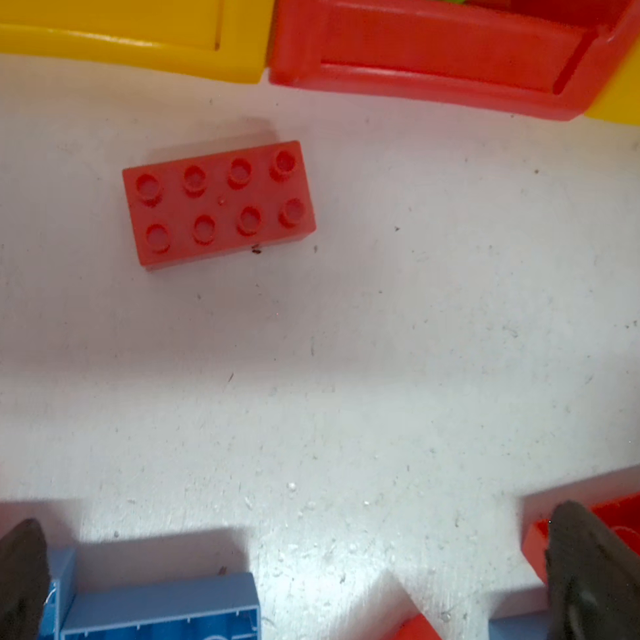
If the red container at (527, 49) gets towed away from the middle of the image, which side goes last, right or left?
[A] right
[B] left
B

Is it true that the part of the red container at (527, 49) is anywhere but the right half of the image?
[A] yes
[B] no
B

